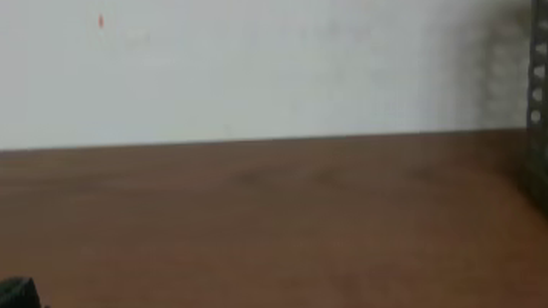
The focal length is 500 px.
From where the picture was taken, the surface at 182,276 is about 17.1 inches away.
A straight line from the surface at 17,129 to the surface at 490,273 would be 22.9 inches long.
The surface at 143,302 sits 16.0 inches from the camera.
Looking through the camera, the surface at 112,255 is about 18.2 inches away.
